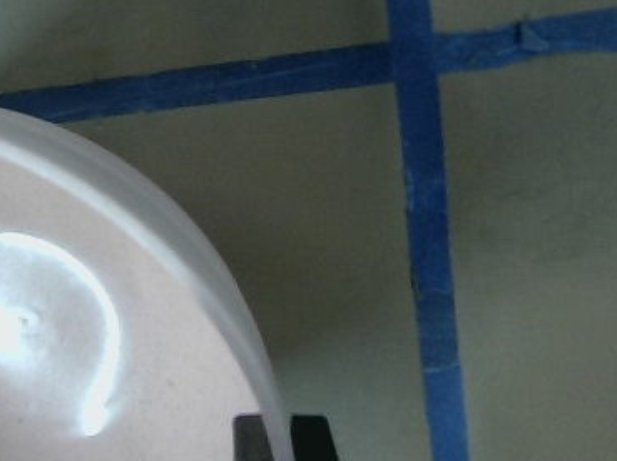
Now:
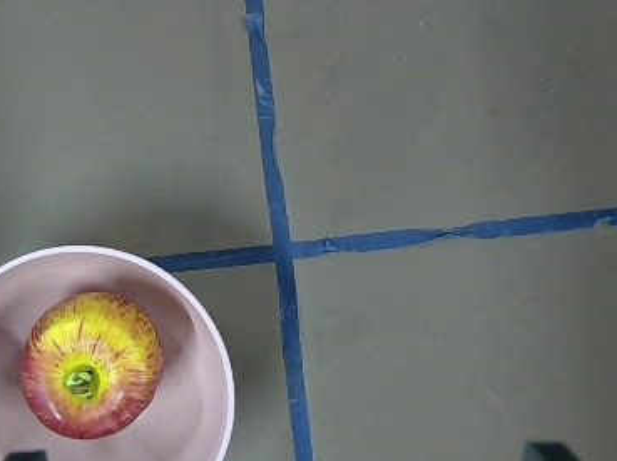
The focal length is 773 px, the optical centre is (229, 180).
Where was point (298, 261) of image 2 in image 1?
[456, 77]
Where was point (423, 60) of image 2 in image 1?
out of view
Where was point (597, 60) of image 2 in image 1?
out of view
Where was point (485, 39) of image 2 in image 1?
out of view
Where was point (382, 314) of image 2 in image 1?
out of view
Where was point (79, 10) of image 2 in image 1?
out of view
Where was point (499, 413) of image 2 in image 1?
out of view
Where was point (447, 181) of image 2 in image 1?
out of view
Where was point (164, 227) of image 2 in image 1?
[141, 11]
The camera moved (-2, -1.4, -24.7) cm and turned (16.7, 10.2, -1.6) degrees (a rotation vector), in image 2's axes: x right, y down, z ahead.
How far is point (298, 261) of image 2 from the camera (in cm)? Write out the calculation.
Match in image 1: (456, 77)
Lens distortion: small
Corrected for the turn = (456, 77) rotated by (-16.7, -10.2, 1.6) degrees = (312, 308)
Disparity in y = 308 - 261 = 47 px
Pixels from centre = 308 - 180 = 128 px
Depth = (focal length · move down - pixels from centre · move ahead) / disparity = (773 · (-1.4) - 128 · (-24.7)) / 47 = (-1082.2 - (-3161.6)) / 47 = 2079.4 / 47 = 44.2 cm
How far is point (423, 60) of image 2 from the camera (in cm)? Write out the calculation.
Match in image 1: out of view, so can't triangulate
Estimated depth ≈ 43.0 cm
